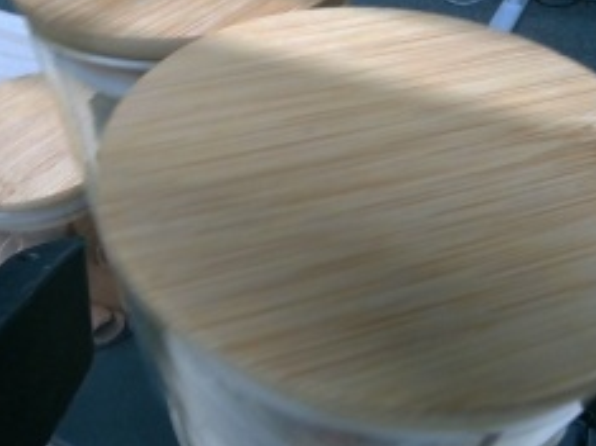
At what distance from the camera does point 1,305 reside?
6.8 cm

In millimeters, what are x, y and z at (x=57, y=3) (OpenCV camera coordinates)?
(-41, -37, 91)

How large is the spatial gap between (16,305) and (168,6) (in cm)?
5.4

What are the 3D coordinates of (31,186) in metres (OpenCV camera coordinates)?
(-0.076, -0.010, 0.153)

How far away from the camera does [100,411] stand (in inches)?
7.93

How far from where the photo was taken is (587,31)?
1689 millimetres

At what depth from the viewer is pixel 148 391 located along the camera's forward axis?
0.679 feet

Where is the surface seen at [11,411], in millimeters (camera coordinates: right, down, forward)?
(-36, 23, 66)

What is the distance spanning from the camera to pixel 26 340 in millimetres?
69

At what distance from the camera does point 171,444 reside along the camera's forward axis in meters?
0.195

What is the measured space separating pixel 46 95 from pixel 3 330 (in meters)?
0.140

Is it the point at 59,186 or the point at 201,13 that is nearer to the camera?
the point at 201,13

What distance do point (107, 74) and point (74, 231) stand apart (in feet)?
0.288

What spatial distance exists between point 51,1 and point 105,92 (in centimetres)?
1.7

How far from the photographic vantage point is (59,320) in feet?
0.259

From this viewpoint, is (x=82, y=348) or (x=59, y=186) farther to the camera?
(x=59, y=186)

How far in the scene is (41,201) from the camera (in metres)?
0.151

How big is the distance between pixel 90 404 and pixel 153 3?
16.3cm

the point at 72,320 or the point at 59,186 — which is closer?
the point at 72,320

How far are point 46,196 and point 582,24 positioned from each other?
1918mm

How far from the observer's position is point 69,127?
113 millimetres
